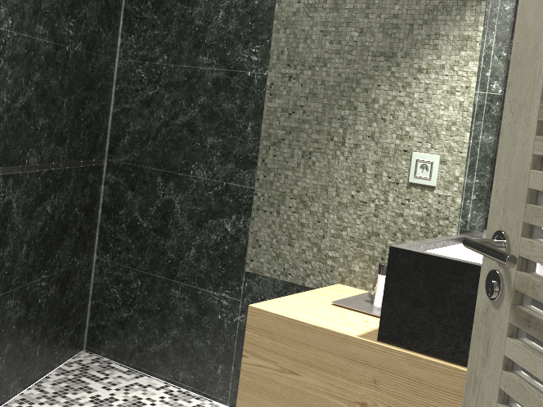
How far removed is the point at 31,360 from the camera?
11.7ft

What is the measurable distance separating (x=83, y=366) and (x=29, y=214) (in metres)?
1.01

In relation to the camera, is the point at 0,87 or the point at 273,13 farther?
the point at 273,13

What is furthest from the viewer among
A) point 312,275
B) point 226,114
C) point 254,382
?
point 226,114

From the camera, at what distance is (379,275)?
9.25 feet

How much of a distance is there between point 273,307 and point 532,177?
59.0 inches

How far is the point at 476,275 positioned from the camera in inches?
85.3

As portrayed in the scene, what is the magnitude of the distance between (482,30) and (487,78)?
196mm

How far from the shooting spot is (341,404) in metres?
2.44

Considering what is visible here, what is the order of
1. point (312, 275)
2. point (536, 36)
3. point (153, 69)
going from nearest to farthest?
point (536, 36)
point (312, 275)
point (153, 69)

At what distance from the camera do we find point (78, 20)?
137 inches

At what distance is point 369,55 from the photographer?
306 cm

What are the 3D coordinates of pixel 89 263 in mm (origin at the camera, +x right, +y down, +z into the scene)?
(-985, 324, 4069)

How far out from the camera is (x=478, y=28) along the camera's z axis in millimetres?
2763

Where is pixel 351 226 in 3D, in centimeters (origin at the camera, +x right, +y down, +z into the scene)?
(35, 10, 313)

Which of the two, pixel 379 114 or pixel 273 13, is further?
pixel 273 13

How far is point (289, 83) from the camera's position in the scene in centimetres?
331

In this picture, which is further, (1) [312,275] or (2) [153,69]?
(2) [153,69]

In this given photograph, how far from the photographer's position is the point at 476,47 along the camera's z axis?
277 centimetres

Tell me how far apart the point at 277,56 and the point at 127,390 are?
5.89ft

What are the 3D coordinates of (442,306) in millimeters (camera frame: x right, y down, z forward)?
(540, 328, 2239)

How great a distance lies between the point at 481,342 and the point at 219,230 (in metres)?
2.24

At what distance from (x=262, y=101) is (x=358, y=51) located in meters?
0.56
